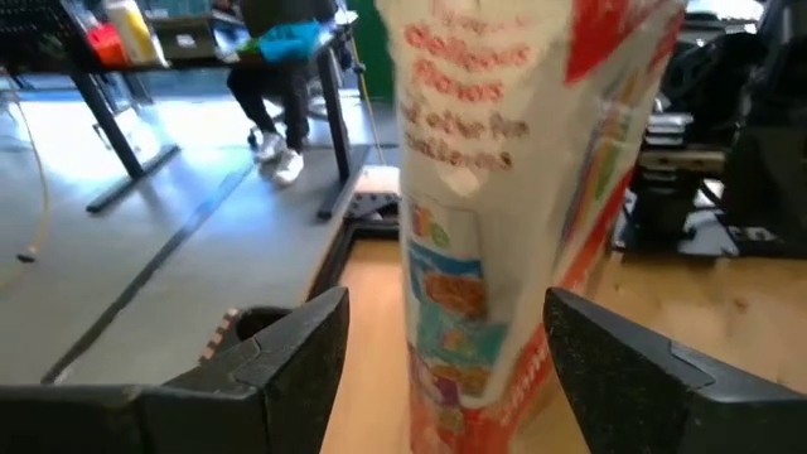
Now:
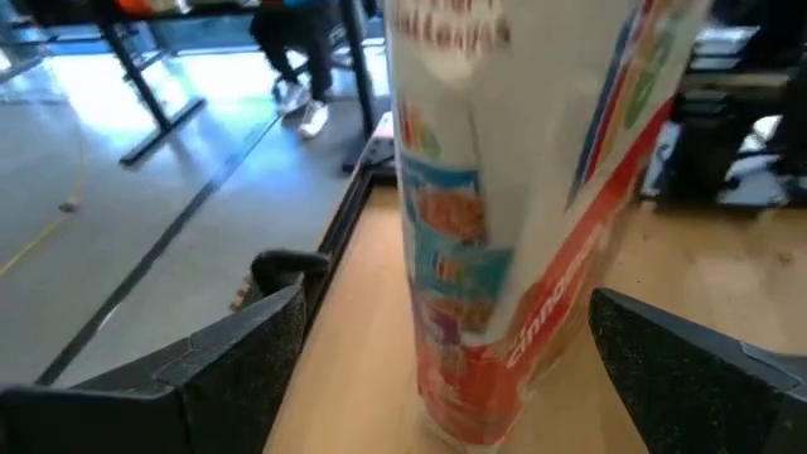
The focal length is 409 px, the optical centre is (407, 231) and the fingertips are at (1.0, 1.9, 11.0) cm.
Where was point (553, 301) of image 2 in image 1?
[540, 358]
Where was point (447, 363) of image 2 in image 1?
[444, 424]
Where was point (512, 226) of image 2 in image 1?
[508, 304]
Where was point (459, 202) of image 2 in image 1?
[464, 285]
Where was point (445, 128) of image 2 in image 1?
[454, 226]
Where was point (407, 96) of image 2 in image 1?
[421, 198]
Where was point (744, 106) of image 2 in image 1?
[694, 174]
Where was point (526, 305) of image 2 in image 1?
[517, 367]
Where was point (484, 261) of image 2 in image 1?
[484, 333]
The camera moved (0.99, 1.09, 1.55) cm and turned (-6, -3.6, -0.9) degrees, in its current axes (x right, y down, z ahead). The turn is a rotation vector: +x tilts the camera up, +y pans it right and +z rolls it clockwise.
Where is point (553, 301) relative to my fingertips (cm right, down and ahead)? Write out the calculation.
In image 1: (540, 358)
Lens distortion: small
With the camera's turn undone = (540, 358) rotated by (6, 3.6, 0.9) degrees = (563, 317)
Parallax in y = 317 - 301 = 16 px
Pixels from centre = 317 - 231 = 86 px
Depth = (focal length * move down - pixels from centre * move ahead) / parallax = (409 * 1.09 - 86 * 1.55) / 16 = (445.81 - 133.3) / 16 = 312.51 / 16 = 19.5 cm
Right of the camera = (x - centre x) * depth / focal length = (553 - 407) * 19.5 / 409 = 7.0 cm
Down from the camera = (y - centre y) * depth / focal length = (301 - 231) * 19.5 / 409 = 3.3 cm
From the fingertips = (right, down, depth) - fingertips = (7.0, 3.3, 19.5) - (1.0, 1.9, 11.0) = (6.0, 1.4, 8.5) cm
Would the fingertips close on that exact spot? no
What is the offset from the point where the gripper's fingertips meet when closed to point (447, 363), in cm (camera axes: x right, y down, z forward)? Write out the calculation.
In image 1: (444, 424)
Lens distortion: small, but there's too little parallax to triangulate reliably
Depth by eye ≈ 16.8 cm
Right of the camera = (x - centre x) * depth / focal length = (447 - 407) * 16.8 / 409 = 1.6 cm
Down from the camera = (y - centre y) * depth / focal length = (363 - 231) * 16.8 / 409 = 5.4 cm
From the fingertips = (right, down, depth) - fingertips = (1.6, 5.4, 16.8) - (1.0, 1.9, 11.0) = (0.6, 3.5, 5.8) cm
Would the fingertips close on that exact spot? no
